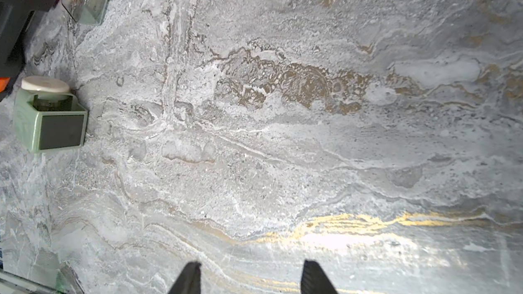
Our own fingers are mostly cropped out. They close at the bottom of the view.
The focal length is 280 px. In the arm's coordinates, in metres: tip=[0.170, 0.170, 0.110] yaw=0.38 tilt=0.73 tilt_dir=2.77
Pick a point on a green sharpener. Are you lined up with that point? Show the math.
Green sharpener: pixel (51, 115)
Spot straight below the gripper: (342, 205)
Error right in the picture ≈ -0.311 m
Error up in the picture ≈ 0.055 m
Picture right, in the arm's axes = (cos(yaw), sin(yaw)) = (cos(0.38), sin(0.38)) = (0.929, 0.371)
Picture up, in the arm's axes = (-sin(yaw), cos(yaw)) = (-0.371, 0.929)
Move = error right · picture right + error up · picture up = -0.311 · (0.929, 0.371) + 0.055 · (-0.371, 0.929) = (-0.309, -0.064) m
New position = tip + move = (0.170, 0.170) + (-0.309, -0.064) = (-0.139, 0.106) m
Distance to move = √((-0.309)² + (-0.064)²) = 0.316 m
Lined up (within 0.02 m)? 0.316 ≥ 0.02, so no
